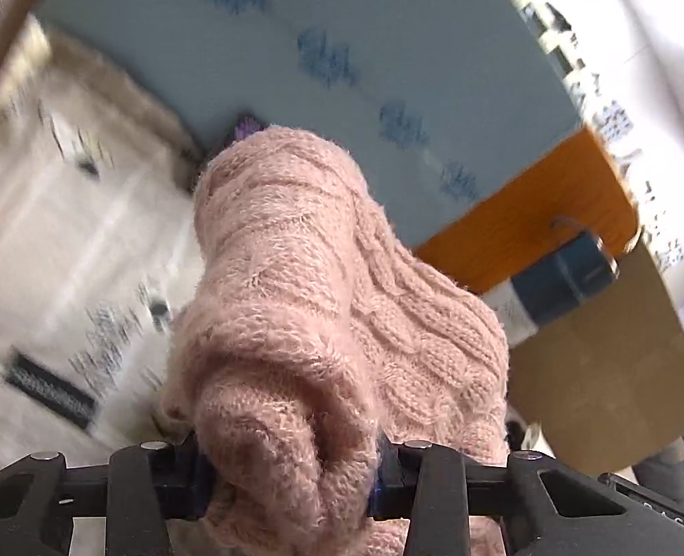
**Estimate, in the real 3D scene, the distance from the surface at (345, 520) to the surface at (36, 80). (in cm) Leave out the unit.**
30.9

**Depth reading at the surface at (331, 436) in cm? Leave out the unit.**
10.8

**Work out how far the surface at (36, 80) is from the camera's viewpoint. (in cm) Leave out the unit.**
26.0

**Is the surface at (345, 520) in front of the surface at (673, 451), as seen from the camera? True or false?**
true

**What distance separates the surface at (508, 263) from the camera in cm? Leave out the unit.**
56.7

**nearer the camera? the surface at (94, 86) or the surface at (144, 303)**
surface at (144, 303)

